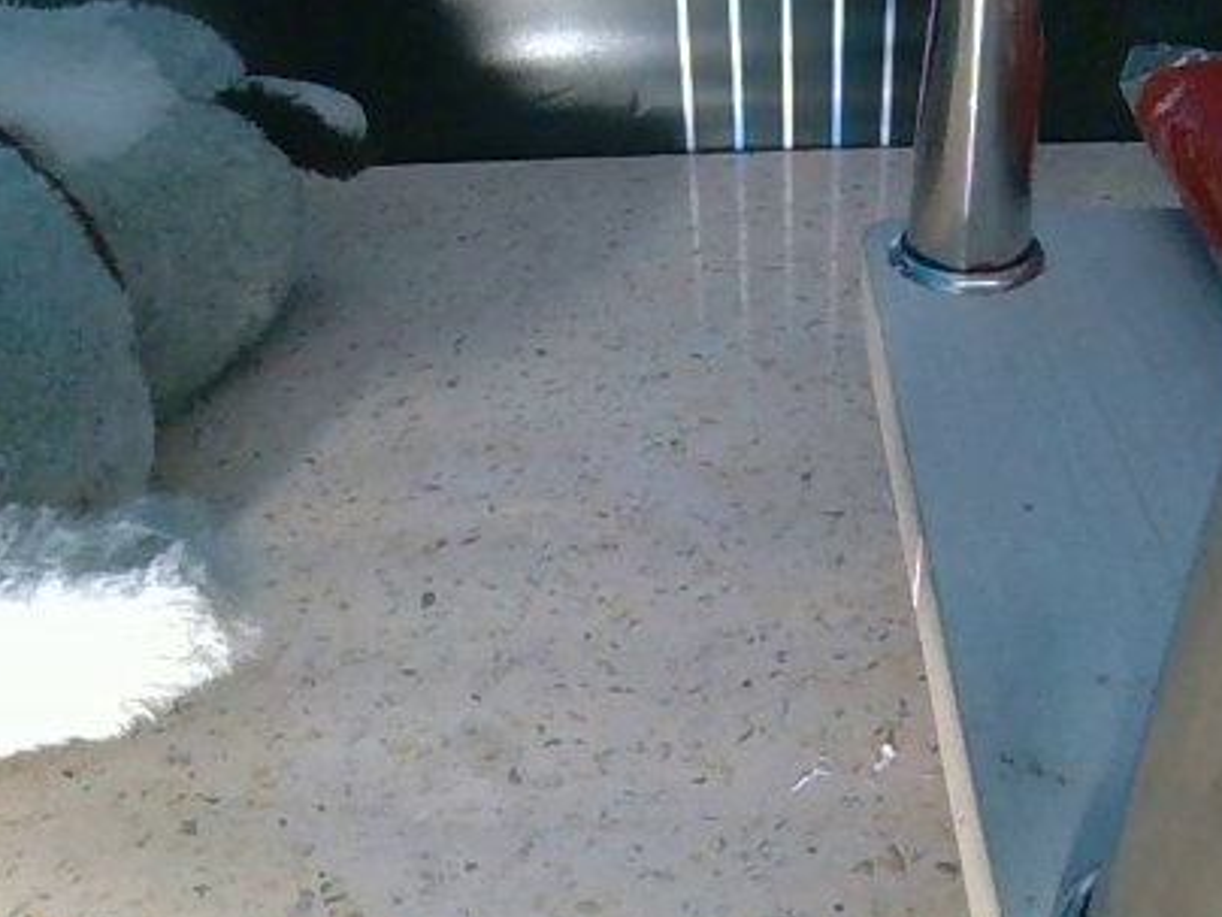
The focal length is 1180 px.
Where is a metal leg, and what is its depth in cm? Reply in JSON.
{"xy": [969, 225], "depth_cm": 23.3}
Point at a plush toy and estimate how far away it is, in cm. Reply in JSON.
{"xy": [55, 192], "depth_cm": 24.8}
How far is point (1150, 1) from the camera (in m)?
0.415
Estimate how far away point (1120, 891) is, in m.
0.112
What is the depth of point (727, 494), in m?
0.288
